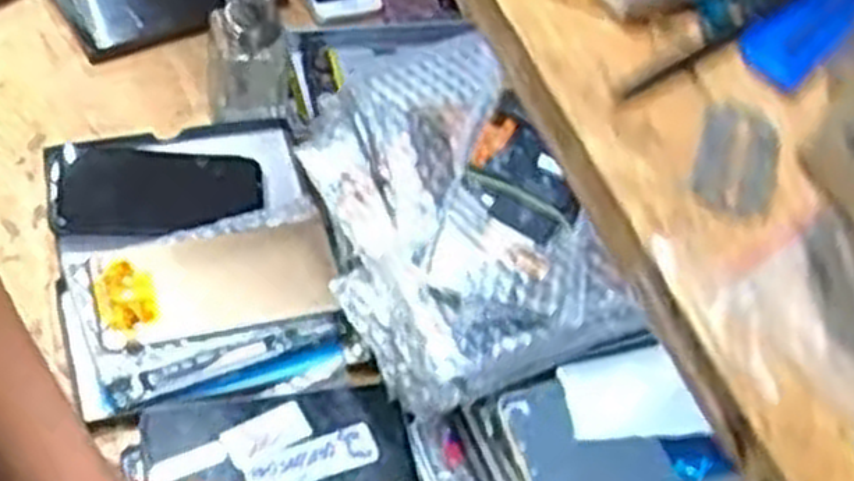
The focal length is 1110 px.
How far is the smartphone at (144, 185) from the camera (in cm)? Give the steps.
Opposite edges: (55, 190), (263, 191)
Actual size parallel to the image plane: about 14.6 cm
Size in pixels = sqrt((263 - 55)^2 + (191 - 190)^2) = 208 px
Depth = focal length * actual size / size in pixels = 1110 * 14.6 / 208 = 77.9 cm
